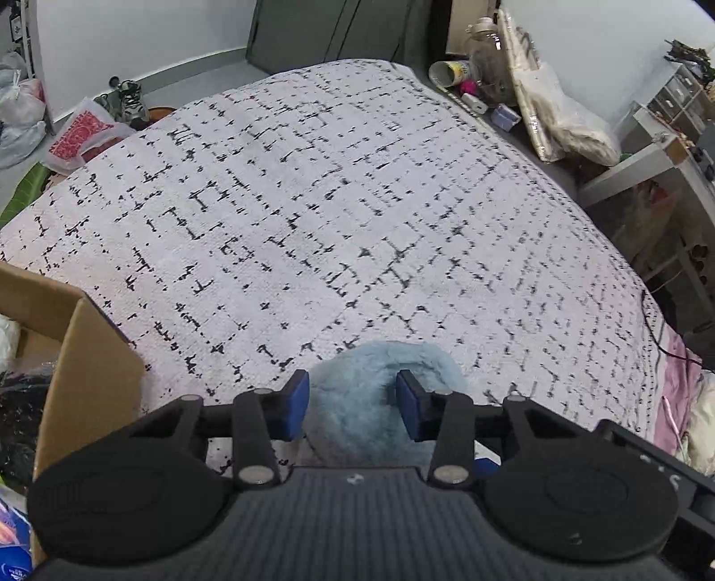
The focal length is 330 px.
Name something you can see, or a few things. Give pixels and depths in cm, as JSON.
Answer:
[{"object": "cardboard box", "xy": [85, 366], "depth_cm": 9.7}, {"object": "bed", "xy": [358, 214], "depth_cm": 27.3}, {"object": "blue fluffy ball", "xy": [380, 393], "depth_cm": 14.9}]

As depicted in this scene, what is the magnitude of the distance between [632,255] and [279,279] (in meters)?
0.889

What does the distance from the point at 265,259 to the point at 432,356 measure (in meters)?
0.135

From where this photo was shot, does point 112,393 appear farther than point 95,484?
Yes

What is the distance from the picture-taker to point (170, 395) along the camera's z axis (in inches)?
6.85

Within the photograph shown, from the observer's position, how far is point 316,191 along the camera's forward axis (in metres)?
0.272

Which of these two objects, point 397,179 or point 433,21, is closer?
point 397,179

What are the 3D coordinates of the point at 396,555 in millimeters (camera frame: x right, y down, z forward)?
(6, 38, 38)

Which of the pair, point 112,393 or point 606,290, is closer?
point 112,393

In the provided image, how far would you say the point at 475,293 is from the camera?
0.271 meters

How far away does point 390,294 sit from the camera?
0.247 meters

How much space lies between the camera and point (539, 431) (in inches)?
2.96

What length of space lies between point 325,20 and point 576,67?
857 mm

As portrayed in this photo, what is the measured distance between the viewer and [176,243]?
0.220m

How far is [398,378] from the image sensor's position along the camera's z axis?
150 mm

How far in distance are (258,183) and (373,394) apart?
0.661 feet

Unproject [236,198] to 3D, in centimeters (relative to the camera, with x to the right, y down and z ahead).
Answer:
(-9.5, -8.1, 25.0)

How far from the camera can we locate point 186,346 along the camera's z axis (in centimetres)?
19.1
